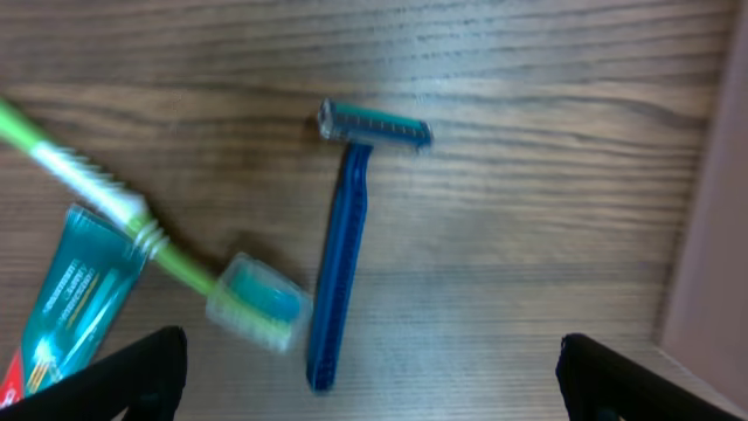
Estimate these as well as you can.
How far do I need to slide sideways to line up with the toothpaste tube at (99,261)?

Best guess: 9.9 cm left.

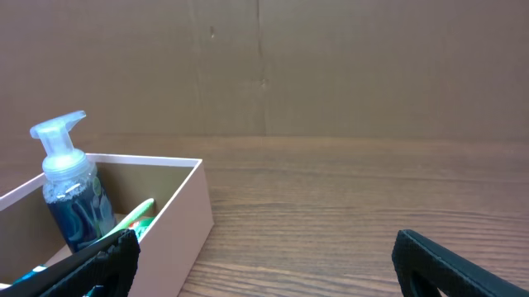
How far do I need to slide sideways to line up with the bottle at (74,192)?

Best guess: 20.7 cm left.

